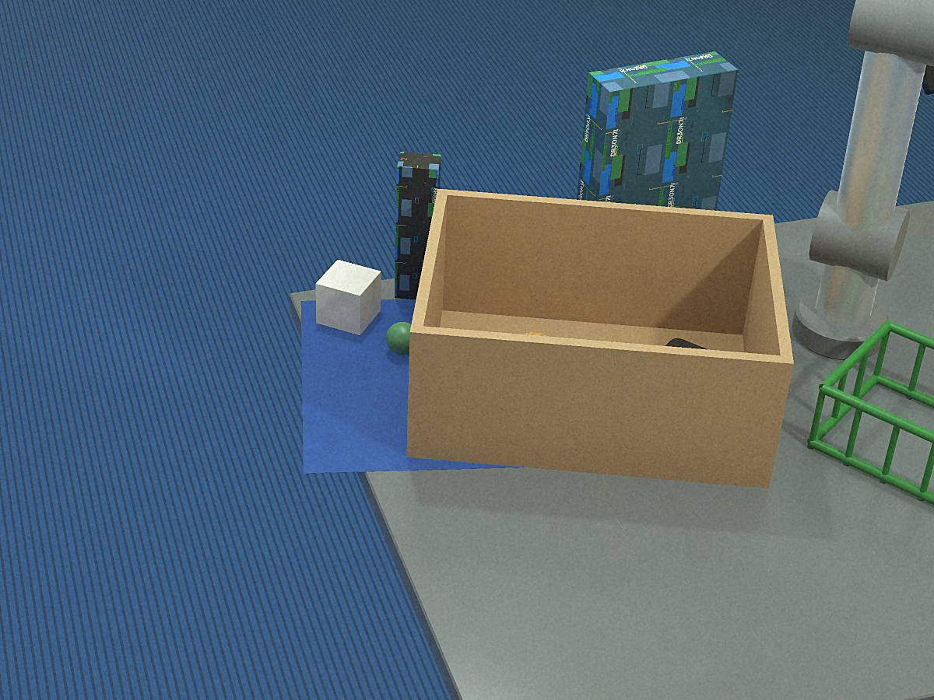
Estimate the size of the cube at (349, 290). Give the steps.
True size: about 8.3 cm
Endpoints: (339, 329), (357, 264)
Apparent size = sqrt((357 - 339)^2 + (329 - 264)^2) = 67 px
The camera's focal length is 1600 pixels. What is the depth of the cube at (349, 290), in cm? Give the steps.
Distance = focal length * true size / apparent size = 1600 * 8.3 / 67 = 198.2 cm
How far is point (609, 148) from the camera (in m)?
1.94
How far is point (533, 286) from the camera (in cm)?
197.6
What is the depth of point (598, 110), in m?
1.93
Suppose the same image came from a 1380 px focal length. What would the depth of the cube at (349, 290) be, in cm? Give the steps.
Distance = focal length * true size / apparent size = 1380 * 8.3 / 67 = 171.0 cm
